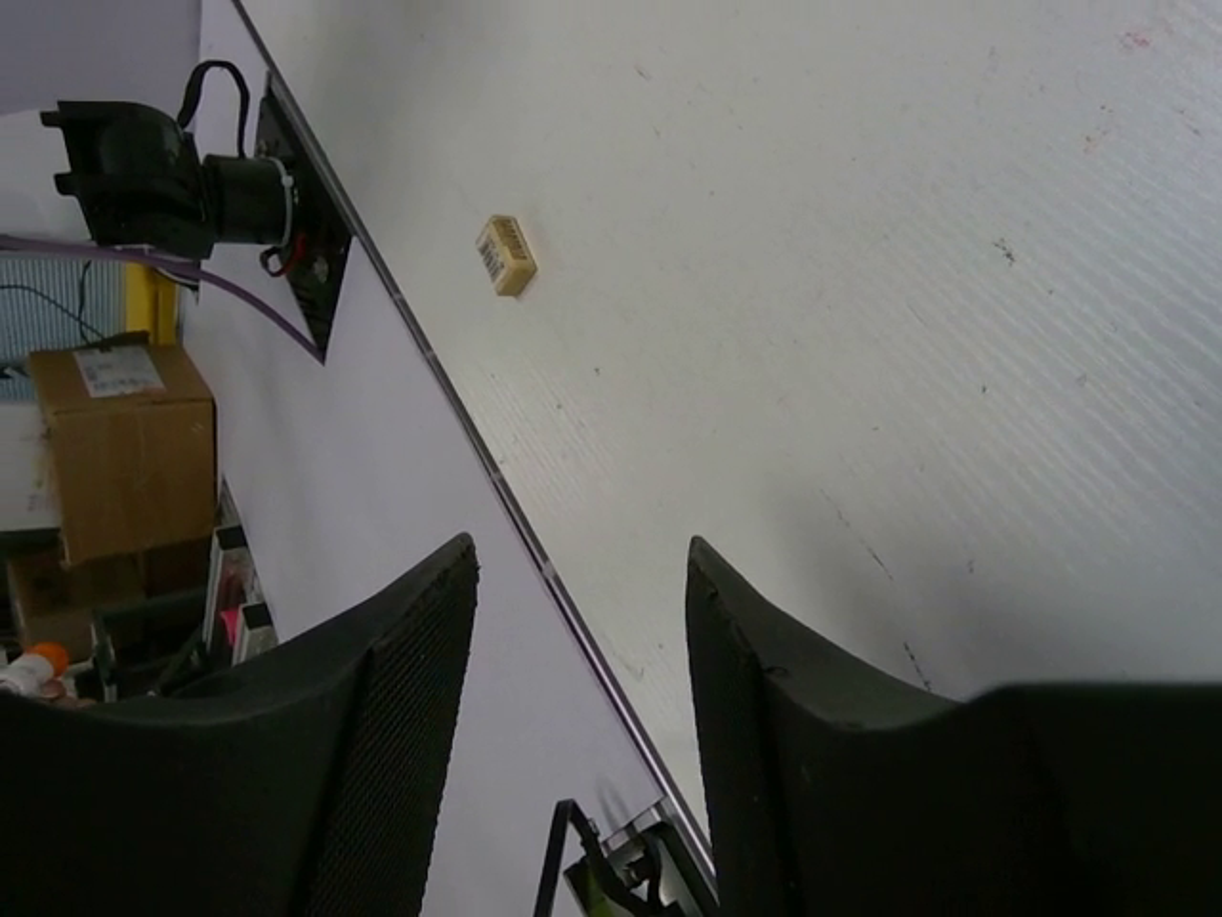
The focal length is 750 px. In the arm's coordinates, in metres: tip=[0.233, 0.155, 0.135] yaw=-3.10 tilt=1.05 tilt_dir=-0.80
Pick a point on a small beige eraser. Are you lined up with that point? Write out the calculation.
Small beige eraser: pixel (510, 266)
Where the gripper would land, going straight down: (900, 478)
Error right in the picture ~ -0.193 m
Error up in the picture ~ 0.074 m
Picture right, in the arm's axes = (cos(yaw), sin(yaw)) = (cos(-3.10), sin(-3.10)) = (-0.999, -0.042)
Picture up, in the arm's axes = (-sin(yaw), cos(yaw)) = (0.042, -0.999)
Move = error right * picture right + error up * picture up = -0.193 * (-0.999, -0.042) + 0.074 * (0.042, -0.999) = (0.196, -0.066) m
Target = tip + move = (0.233, 0.155) + (0.196, -0.066) = (0.429, 0.089) m
Length of the move = sqrt(0.196**2 + (-0.066)**2) = 0.207 m
Lined up (within 0.02 m)? 0.207 >= 0.02, so no
